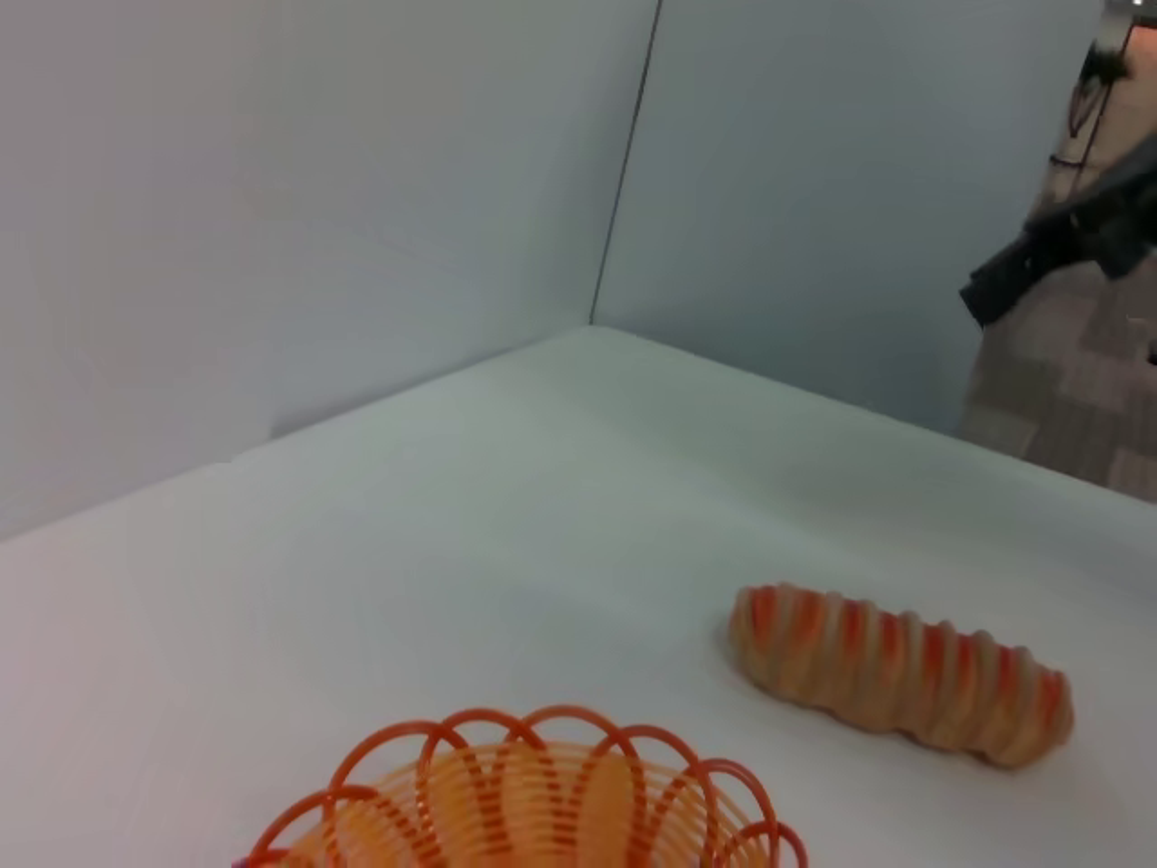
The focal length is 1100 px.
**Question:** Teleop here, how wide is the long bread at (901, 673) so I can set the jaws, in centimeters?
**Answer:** about 4.8cm

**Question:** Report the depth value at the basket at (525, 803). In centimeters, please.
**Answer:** about 32.6cm

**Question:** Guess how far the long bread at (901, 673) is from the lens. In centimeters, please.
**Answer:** about 43.1cm

